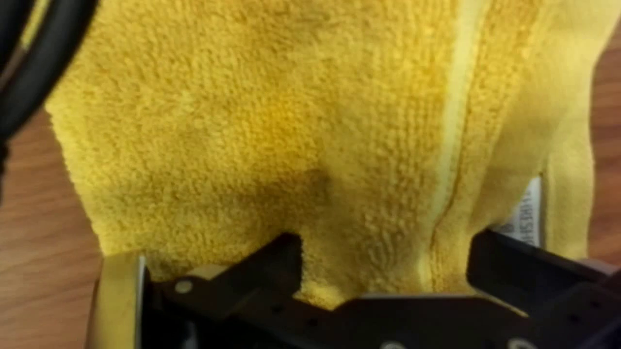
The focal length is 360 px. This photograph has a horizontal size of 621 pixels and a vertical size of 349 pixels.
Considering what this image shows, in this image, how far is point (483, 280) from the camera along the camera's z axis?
0.417 ft
